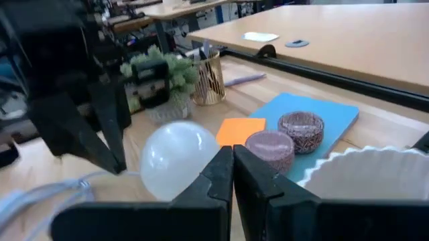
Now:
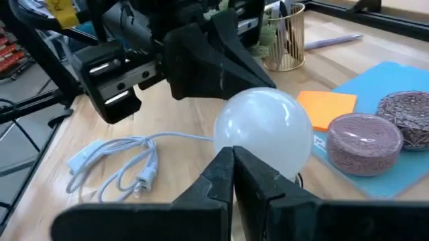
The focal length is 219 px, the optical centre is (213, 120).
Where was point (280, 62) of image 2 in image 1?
[206, 97]
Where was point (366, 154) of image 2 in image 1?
[272, 159]
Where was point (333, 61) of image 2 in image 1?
[247, 94]
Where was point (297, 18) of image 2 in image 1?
[215, 61]
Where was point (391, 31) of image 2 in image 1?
[284, 71]
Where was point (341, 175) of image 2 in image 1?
hidden
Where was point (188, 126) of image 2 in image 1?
hidden
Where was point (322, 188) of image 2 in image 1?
hidden
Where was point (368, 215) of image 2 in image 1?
on the gripper
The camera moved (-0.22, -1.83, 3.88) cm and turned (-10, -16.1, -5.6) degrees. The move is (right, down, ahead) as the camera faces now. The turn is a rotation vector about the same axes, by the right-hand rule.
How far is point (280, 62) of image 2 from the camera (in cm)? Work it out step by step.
In image 1: (206, 97)
Lens distortion: small
Corrected for the turn = (206, 97) rotated by (10, 16.1, 5.6) degrees = (274, 58)
Shift in x = 274 - 280 = -6 px, too small to triangulate
Depth by eye ≈ 41.2 cm
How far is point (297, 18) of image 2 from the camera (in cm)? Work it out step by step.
In image 1: (215, 61)
Lens distortion: small
Corrected for the turn = (215, 61) rotated by (10, 16.1, 5.6) degrees = (289, 17)
Shift in x = 289 - 297 = -8 px, too small to triangulate
Depth by eye ≈ 36.5 cm
